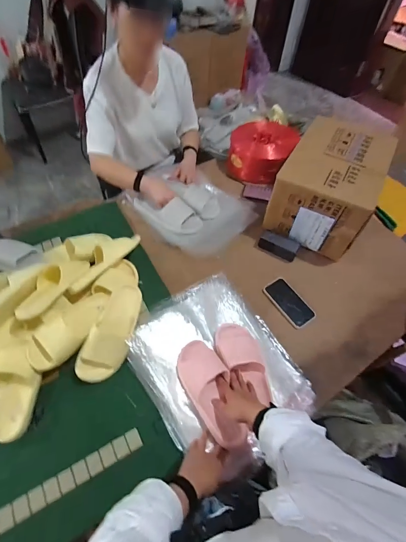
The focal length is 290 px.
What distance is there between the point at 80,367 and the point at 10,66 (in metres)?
2.01

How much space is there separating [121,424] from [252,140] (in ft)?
3.40

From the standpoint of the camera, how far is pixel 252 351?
28.31 inches

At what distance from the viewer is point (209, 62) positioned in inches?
79.30

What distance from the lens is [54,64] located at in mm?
1759

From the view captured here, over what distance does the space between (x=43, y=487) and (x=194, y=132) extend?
1229mm

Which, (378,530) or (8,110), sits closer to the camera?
(378,530)

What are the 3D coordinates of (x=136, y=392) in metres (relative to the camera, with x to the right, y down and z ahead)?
(-0.158, 0.291, 0.684)

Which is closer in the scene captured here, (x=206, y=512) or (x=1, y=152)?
(x=206, y=512)

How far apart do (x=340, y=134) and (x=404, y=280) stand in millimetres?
511

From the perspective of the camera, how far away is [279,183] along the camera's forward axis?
83.8 cm

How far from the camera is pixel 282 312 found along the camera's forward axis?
0.84 meters

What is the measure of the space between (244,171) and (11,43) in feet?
5.51

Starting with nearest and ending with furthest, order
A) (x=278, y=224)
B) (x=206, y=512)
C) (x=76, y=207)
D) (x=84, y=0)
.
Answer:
1. (x=206, y=512)
2. (x=278, y=224)
3. (x=76, y=207)
4. (x=84, y=0)

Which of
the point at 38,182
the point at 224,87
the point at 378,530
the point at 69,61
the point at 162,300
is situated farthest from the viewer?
the point at 224,87

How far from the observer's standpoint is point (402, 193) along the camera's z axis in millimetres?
1104

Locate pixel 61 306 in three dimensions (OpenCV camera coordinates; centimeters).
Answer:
(-36.8, 9.1, 74.3)

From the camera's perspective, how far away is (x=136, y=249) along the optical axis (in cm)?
88.6

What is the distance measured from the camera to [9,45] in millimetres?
1682

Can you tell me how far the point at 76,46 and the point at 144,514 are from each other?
7.116 feet

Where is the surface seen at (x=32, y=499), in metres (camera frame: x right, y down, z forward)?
(-0.348, 0.466, 0.583)

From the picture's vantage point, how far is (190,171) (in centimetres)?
110.6
